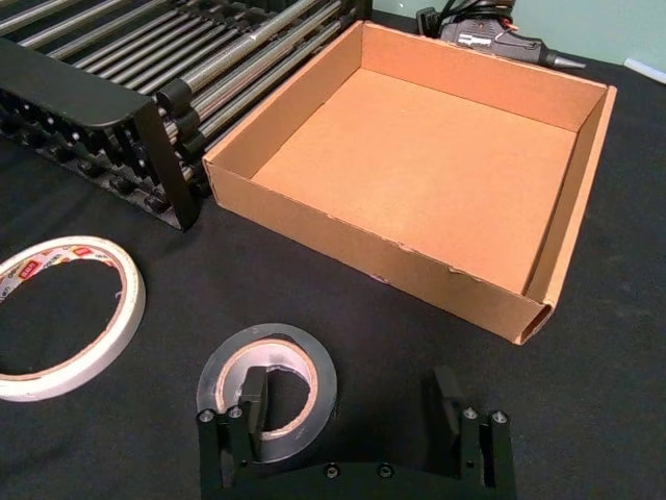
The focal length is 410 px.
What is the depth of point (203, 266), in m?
0.240
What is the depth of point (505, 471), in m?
0.140
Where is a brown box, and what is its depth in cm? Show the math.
Pixel: (342, 244)
Endpoints: (253, 110), (582, 221)
Apparent span = sqrt((582 - 253)^2 + (221 - 110)^2) = 347 px
Physical span: about 20.3 cm
Depth = focal length * physical span / apparent span = 410 * 20.3 / 347 = 24.0 cm
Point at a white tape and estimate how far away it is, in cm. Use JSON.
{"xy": [62, 311], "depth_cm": 22.3}
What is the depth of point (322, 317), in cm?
21.9
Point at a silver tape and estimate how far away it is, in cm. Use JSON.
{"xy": [324, 390], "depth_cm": 18.4}
